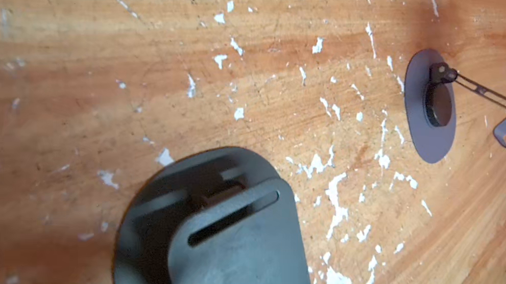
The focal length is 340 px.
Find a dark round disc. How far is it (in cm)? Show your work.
Position in the image: (434, 133)
Edge pixels: (421, 51), (439, 160)
Span in pixels = √((439 − 421)² + (160 − 51)²) = 110 px
Real span ≈ 8.2 cm
Depth = focal length × real span ÷ span in pixels = 340 × 8.2 ÷ 110 = 25.3 cm
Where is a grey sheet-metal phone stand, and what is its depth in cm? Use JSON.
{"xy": [209, 244], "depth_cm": 11.6}
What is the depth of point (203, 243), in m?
0.115
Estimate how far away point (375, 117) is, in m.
0.221
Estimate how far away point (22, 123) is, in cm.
10.1
